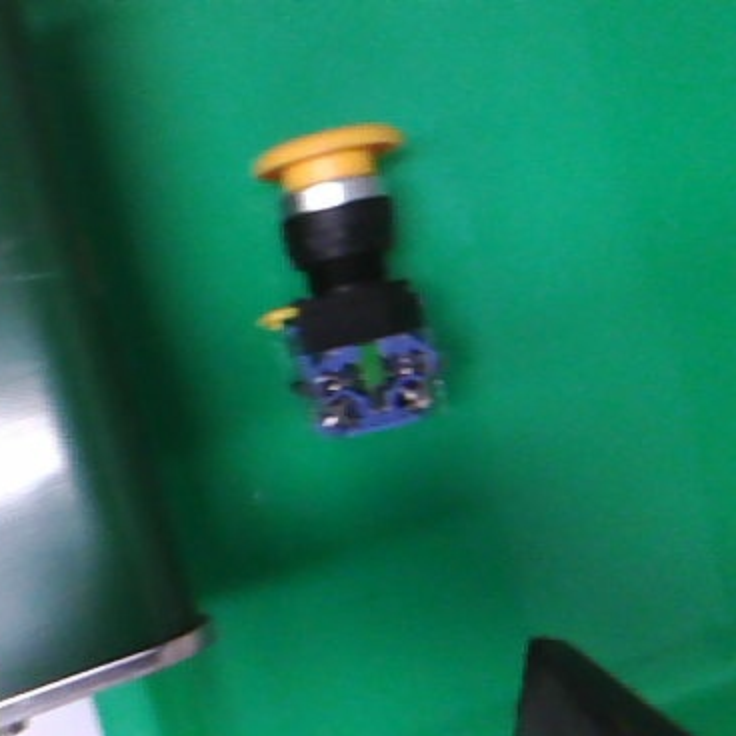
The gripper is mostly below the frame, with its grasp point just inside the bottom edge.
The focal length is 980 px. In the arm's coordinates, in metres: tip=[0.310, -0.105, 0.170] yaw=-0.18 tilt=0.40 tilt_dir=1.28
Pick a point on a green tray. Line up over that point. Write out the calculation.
Green tray: pixel (643, 189)
Going straight down, the gripper lands at: (247, 591)
Gap right in the picture ≈ 0.115 m
Gap up in the picture ≈ 0.111 m
Picture right, in the arm's axes = (cos(yaw), sin(yaw)) = (cos(-0.18), sin(-0.18)) = (0.984, -0.179)
Picture up, in the arm's axes = (-sin(yaw), cos(yaw)) = (0.179, 0.984)
Move = gap right · picture right + gap up · picture up = 0.115 · (0.984, -0.179) + 0.111 · (0.179, 0.984) = (0.133, 0.089) m
New position = tip + move = (0.310, -0.105) + (0.133, 0.089) = (0.443, -0.016) m
Length of the move = √(0.133² + 0.089²) = 0.160 m
Lined up already (within 0.02 m)? 0.160 ≥ 0.02, so no
